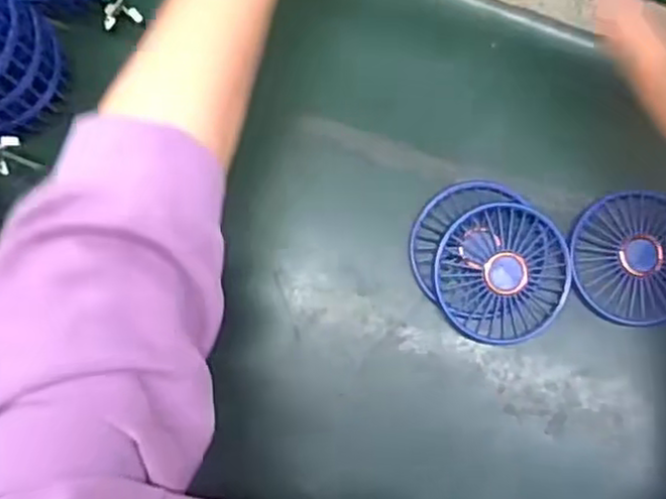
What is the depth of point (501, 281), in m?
0.440
